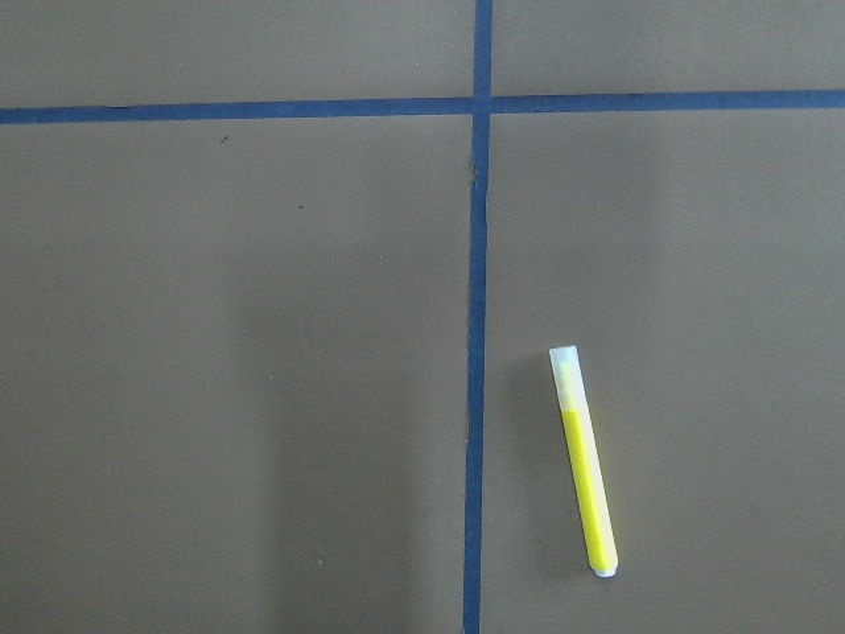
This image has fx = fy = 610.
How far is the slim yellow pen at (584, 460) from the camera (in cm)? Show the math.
True span ≈ 13.0 cm
Opposite edges: (563, 348), (606, 576)
Apparent span = √((606 − 563)² + (576 − 348)²) = 232 px
Depth = focal length × true span ÷ apparent span = 610 × 13.0 ÷ 232 = 34.2 cm
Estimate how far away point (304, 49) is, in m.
0.37
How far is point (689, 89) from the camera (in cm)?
35.1
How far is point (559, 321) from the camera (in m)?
0.36
